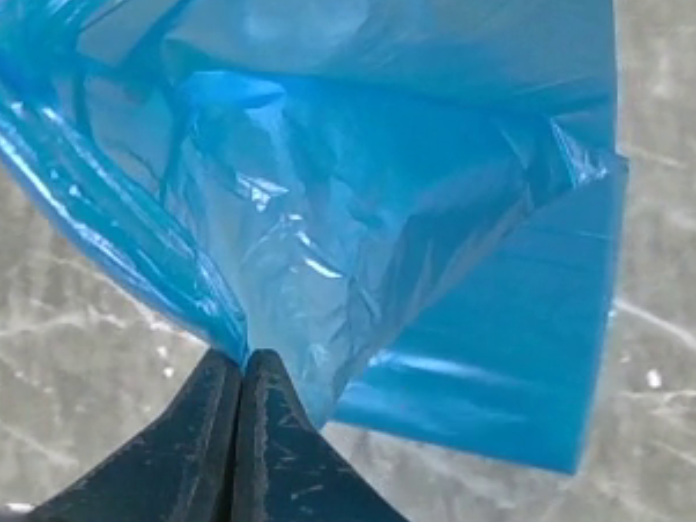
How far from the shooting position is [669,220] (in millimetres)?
446

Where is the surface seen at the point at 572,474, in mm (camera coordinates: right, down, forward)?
(101, 97, 419)

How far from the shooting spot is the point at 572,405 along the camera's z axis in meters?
0.418

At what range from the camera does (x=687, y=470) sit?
420 millimetres

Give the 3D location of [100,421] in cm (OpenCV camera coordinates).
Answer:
(-11.9, 7.7, 42.6)

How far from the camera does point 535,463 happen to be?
1.375 feet

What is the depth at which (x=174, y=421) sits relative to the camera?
108 millimetres

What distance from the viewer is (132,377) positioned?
431 millimetres

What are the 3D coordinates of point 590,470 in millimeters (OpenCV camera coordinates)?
(110, 95, 420)

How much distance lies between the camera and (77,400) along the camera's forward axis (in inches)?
16.87

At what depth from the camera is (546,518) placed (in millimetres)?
415

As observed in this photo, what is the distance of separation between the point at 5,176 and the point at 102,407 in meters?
0.131

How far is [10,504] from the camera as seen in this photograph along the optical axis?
417 mm
